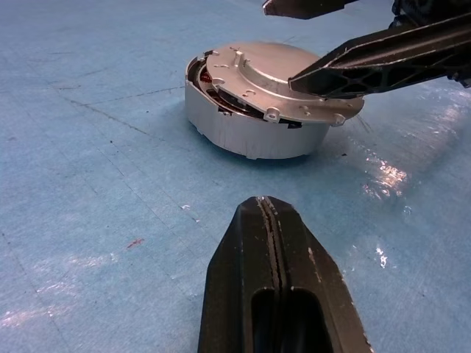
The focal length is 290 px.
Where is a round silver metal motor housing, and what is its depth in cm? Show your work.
Position in the image: (241, 103)
Edges: (185, 100), (362, 100)
Span in pixels = 362 − 185 = 177 px
Physical span ≈ 10.2 cm
Depth = focal length × physical span / span in pixels = 290 × 10.2 / 177 = 16.7 cm
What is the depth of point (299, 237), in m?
0.072
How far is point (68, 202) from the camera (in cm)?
13.4
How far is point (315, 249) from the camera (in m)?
0.070
